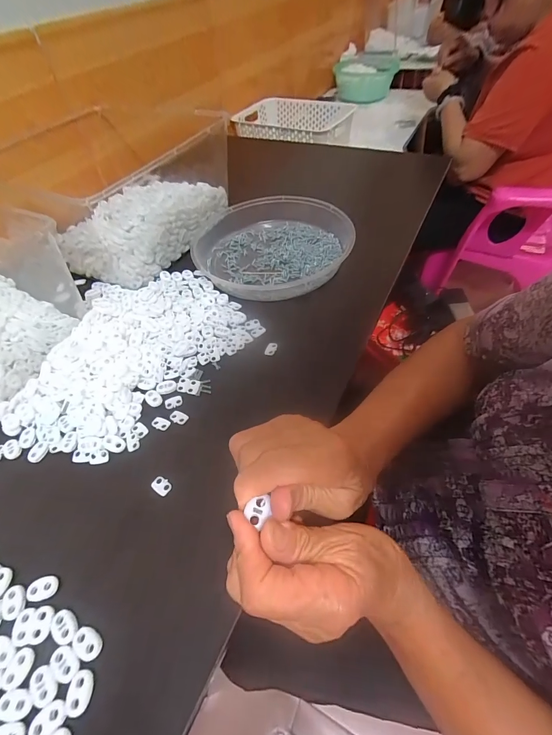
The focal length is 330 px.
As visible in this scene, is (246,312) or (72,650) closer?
(72,650)

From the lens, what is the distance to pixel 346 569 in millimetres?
174

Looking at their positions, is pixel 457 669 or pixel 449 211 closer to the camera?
pixel 457 669

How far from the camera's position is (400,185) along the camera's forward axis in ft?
2.369

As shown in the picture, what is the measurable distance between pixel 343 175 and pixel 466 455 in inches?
26.12

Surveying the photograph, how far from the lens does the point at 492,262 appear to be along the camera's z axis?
103.2 centimetres

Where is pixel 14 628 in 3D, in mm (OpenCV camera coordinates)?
(-193, 192, 235)

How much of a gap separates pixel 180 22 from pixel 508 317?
92.8cm

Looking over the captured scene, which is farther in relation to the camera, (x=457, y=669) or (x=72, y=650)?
(x=72, y=650)

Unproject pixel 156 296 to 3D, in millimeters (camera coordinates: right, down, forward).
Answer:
(-168, -99, 459)

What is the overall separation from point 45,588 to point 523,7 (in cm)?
139.4

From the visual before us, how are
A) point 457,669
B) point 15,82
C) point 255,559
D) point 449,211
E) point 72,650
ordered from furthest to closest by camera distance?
point 449,211 → point 15,82 → point 72,650 → point 457,669 → point 255,559

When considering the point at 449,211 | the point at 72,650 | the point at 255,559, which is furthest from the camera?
the point at 449,211

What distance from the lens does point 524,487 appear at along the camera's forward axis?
234 millimetres

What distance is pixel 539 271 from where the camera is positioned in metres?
1.023

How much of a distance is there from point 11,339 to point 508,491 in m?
0.553

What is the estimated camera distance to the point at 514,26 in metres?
0.823

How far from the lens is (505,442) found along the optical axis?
9.64 inches

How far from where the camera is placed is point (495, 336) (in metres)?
0.283

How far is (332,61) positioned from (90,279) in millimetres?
1870

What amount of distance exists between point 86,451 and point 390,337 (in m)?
0.698

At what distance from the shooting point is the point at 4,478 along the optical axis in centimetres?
31.7

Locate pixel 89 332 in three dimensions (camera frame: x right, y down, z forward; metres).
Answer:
(-0.225, -0.041, 0.393)
